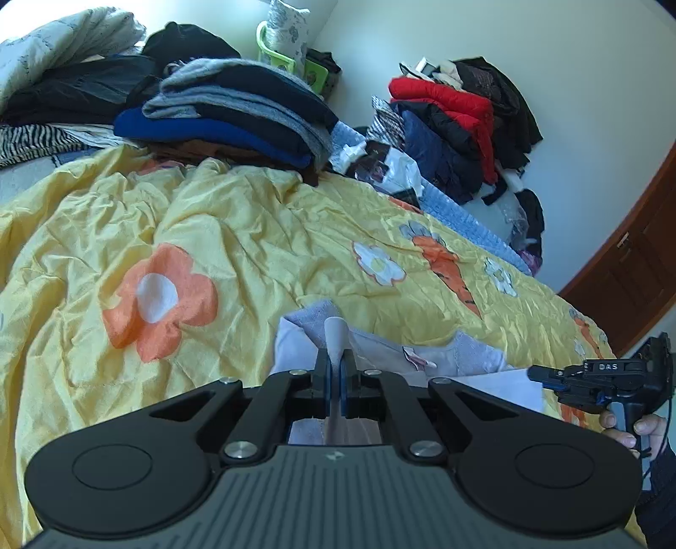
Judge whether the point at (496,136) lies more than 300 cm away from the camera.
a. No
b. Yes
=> a
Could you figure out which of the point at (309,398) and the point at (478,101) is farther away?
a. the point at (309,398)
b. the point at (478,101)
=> b
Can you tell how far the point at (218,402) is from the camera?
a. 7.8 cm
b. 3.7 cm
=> a
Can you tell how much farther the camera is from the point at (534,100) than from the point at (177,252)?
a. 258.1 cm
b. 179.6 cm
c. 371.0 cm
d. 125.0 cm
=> d
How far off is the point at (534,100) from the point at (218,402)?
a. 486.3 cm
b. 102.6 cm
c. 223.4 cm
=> c
